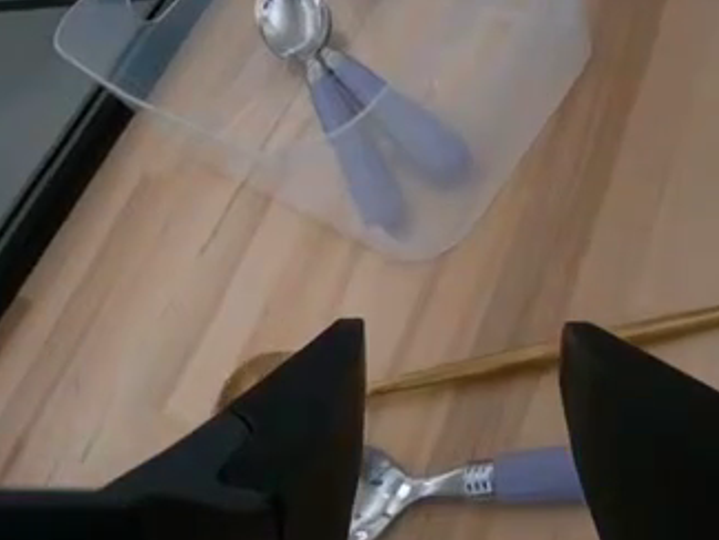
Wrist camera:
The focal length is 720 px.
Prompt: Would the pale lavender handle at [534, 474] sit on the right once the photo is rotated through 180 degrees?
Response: no

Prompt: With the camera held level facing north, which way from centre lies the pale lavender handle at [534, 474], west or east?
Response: east

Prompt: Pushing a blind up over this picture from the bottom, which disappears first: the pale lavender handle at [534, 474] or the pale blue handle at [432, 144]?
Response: the pale lavender handle

